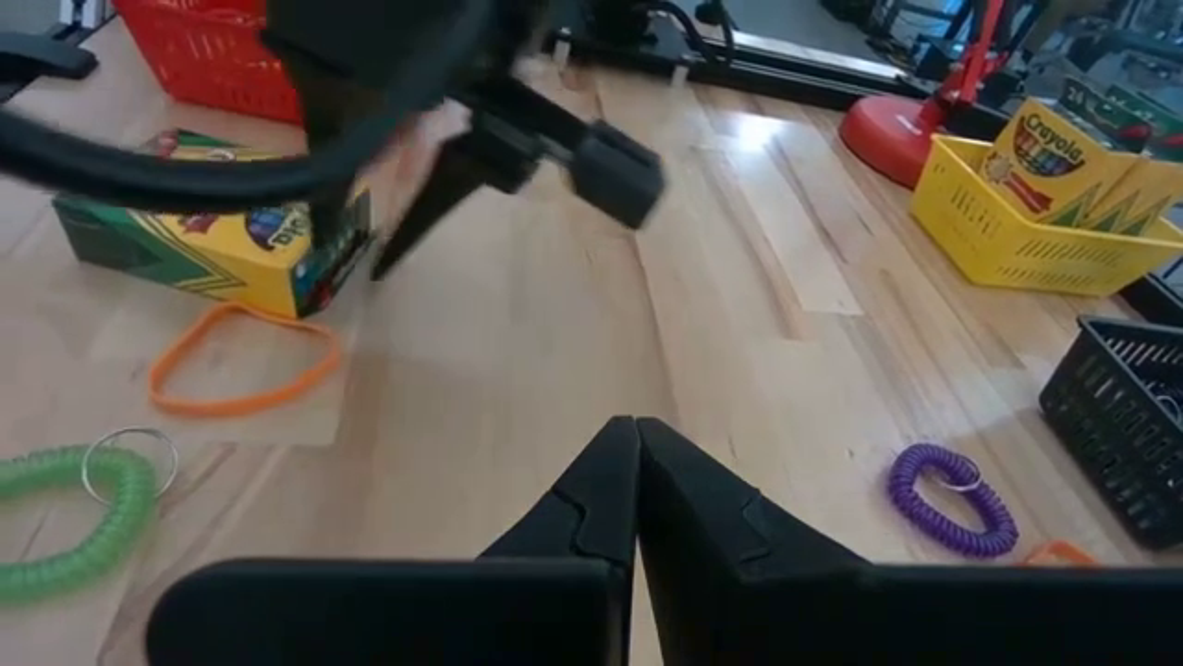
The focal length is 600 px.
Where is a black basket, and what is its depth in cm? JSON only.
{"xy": [1111, 398], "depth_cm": 27.9}
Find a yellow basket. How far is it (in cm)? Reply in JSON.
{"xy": [1008, 250], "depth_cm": 37.7}
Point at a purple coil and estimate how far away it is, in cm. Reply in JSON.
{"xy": [987, 544], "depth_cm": 24.3}
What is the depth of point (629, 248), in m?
0.342
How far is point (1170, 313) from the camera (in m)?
0.415
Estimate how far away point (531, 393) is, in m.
0.253
